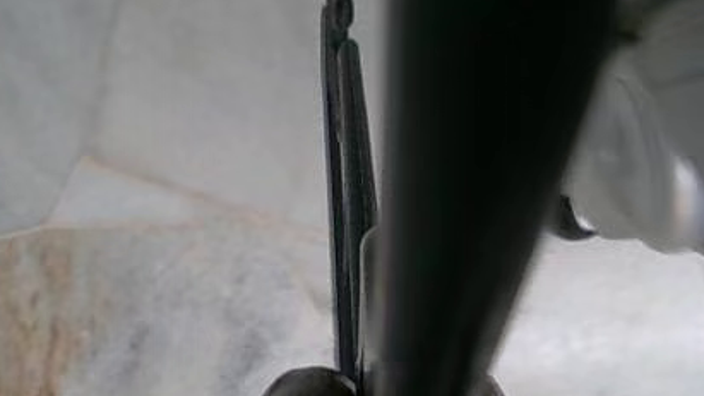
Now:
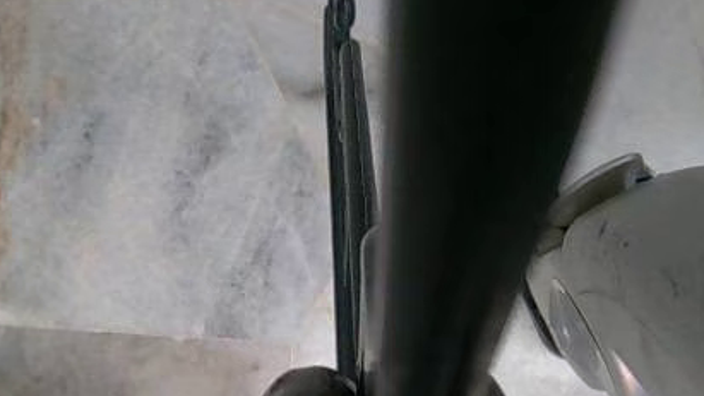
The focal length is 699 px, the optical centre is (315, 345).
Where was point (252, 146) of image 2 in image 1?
[292, 356]
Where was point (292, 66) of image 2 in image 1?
[326, 292]
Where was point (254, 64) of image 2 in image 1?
[290, 289]
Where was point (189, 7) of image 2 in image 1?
[225, 239]
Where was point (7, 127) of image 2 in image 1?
[58, 339]
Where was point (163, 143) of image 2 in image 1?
[207, 352]
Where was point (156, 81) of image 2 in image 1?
[197, 301]
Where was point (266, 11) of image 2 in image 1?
[299, 245]
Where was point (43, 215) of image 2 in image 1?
out of view
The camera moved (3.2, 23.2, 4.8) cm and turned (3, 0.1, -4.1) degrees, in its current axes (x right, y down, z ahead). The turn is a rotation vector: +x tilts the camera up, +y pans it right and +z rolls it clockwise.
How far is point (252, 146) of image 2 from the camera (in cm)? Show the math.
Match in image 1: (292, 356)
Lens distortion: small
Corrected for the turn = (292, 356) rotated by (-3, -0.1, 4.1) degrees = (289, 391)
Disparity in y = 391 − 146 = 245 px
Pixels from centre = 391 − 345 = 46 px
Depth = (focal length × move down − pixels from centre × move ahead) ÷ disparity = (699 × 23.2 − 46 × 4.8) ÷ 245 = (16216.8 − 220.8) ÷ 245 = 15996 ÷ 245 = 65.3 cm
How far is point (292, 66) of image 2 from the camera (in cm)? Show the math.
Match in image 1: (326, 292)
Lens distortion: small
Corrected for the turn = (326, 292) rotated by (-3, -0.1, 4.1) degrees = (327, 330)
Disparity in y = 330 − 66 = 264 px
Pixels from centre = 330 − 345 = -15 px
Depth = (focal length × move down − pixels from centre × move ahead) ÷ disparity = (699 × 23.2 − (-15) × 4.8) ÷ 264 = (16216.8 − (-72)) ÷ 264 = 16288.8 ÷ 264 = 61.7 cm
